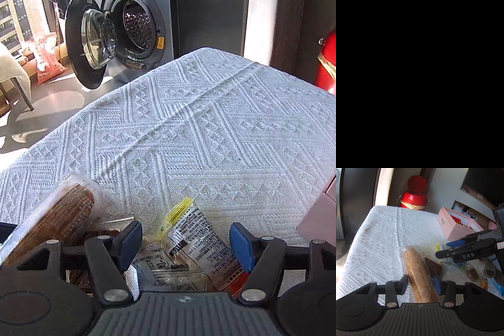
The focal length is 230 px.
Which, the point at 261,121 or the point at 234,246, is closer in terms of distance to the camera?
the point at 234,246

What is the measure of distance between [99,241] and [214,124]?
0.186 m

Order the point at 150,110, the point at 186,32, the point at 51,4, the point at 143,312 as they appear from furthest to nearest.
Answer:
the point at 51,4 > the point at 186,32 > the point at 150,110 > the point at 143,312

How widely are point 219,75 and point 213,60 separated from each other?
0.181 ft

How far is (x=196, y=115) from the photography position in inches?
9.88

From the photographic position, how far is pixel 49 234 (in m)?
0.145

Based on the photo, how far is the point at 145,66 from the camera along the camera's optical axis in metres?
1.114

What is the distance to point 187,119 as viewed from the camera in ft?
0.810

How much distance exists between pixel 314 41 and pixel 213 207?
905 millimetres

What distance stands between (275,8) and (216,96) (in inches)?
15.74

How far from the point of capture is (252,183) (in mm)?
188

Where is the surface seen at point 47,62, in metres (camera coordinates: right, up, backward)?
(-0.979, 0.843, -1.556)

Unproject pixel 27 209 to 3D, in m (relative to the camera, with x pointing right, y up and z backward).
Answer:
(-0.136, -0.038, -0.192)

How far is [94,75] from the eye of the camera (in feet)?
3.289

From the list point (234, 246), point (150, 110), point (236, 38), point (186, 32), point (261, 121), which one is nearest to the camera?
point (234, 246)

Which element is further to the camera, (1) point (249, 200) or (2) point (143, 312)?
(1) point (249, 200)

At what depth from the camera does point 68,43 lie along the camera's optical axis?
768mm

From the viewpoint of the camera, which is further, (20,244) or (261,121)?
(261,121)

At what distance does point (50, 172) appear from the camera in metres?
0.218

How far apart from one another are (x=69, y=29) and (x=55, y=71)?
104.8cm

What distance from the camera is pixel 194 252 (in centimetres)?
12.3

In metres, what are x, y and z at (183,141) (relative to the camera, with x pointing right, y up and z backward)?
(0.015, 0.027, -0.228)

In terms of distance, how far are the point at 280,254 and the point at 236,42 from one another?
0.777 m
